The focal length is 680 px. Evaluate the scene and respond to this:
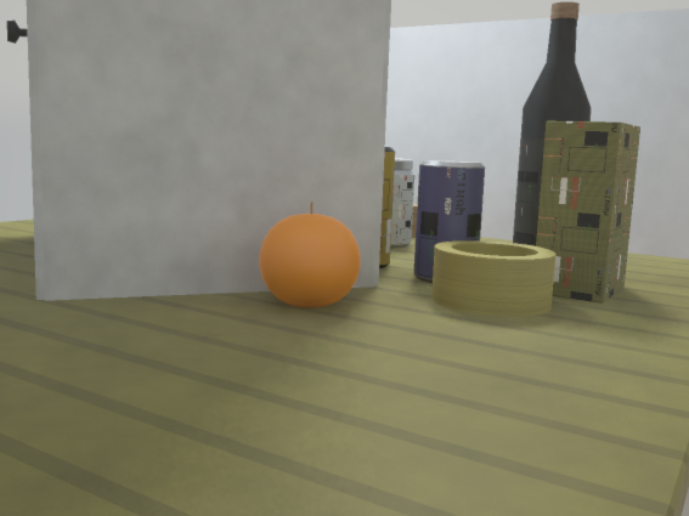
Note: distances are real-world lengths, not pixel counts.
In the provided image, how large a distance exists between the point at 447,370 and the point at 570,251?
271 millimetres

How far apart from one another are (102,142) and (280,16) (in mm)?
185

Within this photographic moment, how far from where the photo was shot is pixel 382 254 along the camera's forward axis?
2.468 ft

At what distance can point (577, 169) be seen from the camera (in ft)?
2.040

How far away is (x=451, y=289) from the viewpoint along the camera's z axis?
579 millimetres

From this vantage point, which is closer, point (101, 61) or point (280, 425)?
point (280, 425)

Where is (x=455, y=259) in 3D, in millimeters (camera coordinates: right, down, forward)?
(93, 1, 573)

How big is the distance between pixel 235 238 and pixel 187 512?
14.69 inches

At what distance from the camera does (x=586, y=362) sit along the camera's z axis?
447mm

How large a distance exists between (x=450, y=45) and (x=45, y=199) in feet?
3.041

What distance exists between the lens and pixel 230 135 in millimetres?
587

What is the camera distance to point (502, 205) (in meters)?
1.264

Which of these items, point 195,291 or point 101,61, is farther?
point 195,291

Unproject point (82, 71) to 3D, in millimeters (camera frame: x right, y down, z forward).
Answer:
(-208, -148, 537)

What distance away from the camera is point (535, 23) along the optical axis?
46.96 inches

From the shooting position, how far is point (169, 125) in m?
0.568

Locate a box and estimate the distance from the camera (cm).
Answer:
(587,205), 62.1 cm

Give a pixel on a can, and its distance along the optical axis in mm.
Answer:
(446,208), 667 mm

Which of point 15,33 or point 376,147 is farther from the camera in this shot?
point 15,33
